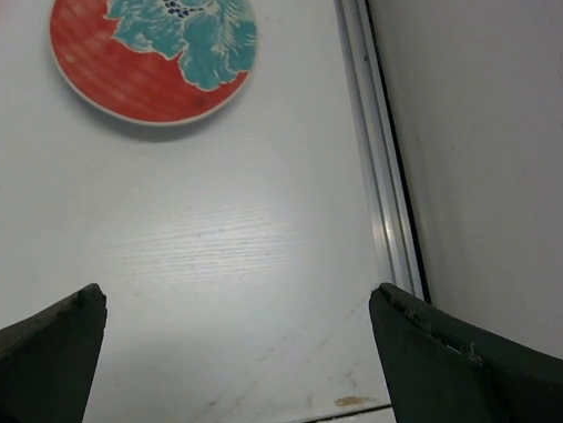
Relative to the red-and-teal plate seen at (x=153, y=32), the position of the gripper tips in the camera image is lower.
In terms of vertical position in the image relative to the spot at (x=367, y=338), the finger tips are further up.
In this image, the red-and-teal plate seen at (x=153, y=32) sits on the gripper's left.
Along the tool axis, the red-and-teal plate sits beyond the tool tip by 37.6 cm.
